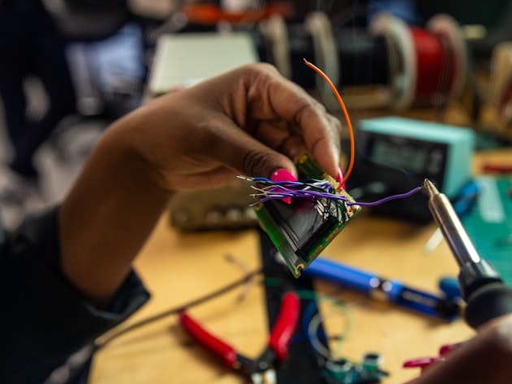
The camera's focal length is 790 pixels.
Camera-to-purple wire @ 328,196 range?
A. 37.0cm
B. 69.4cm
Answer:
A. 37.0cm
